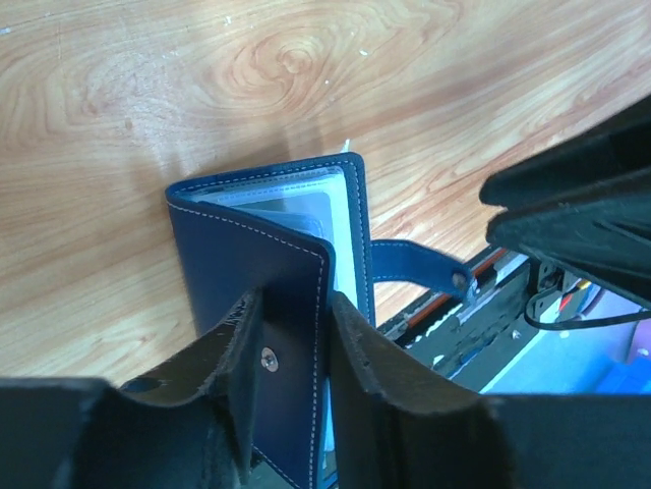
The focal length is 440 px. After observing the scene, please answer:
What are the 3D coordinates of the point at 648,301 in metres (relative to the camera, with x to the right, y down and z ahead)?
(0.120, 0.021, 0.170)

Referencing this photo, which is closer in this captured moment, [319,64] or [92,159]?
[92,159]

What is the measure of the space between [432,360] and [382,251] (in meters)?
0.14

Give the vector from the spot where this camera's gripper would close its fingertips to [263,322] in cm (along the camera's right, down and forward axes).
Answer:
(-1.0, 0.7, -0.5)

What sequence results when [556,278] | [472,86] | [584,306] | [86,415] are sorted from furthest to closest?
[584,306]
[556,278]
[472,86]
[86,415]

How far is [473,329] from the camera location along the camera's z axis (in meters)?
0.36

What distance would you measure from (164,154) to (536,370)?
0.48 m

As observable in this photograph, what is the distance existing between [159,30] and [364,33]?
96 millimetres

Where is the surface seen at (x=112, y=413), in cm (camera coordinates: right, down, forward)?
(-1.7, 1.3, 3.3)

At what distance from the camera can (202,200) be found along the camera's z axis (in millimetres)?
163

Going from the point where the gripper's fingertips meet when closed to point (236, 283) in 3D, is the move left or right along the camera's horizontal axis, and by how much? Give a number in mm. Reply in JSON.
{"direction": "left", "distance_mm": 20}

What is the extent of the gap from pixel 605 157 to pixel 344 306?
0.12 meters

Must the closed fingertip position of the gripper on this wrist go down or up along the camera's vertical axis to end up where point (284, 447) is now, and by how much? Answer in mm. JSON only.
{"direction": "down", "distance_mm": 53}

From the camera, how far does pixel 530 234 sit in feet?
0.54

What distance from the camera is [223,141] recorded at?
0.17 m

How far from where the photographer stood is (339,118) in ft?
0.68

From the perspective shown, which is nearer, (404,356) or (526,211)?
(404,356)

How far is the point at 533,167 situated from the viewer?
178 mm

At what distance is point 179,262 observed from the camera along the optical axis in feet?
0.58

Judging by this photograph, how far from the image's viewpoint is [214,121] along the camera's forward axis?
16.8cm

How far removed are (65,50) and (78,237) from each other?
0.200 ft

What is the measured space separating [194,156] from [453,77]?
0.522ft

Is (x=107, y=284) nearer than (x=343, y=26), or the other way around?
(x=107, y=284)

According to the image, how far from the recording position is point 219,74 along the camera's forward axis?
16.4cm

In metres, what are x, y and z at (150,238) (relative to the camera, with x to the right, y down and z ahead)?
(-0.068, -0.002, 0.166)

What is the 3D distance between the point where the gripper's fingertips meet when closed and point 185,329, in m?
0.07

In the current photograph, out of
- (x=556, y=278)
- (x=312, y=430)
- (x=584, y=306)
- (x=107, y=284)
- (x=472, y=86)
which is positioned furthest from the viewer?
(x=584, y=306)
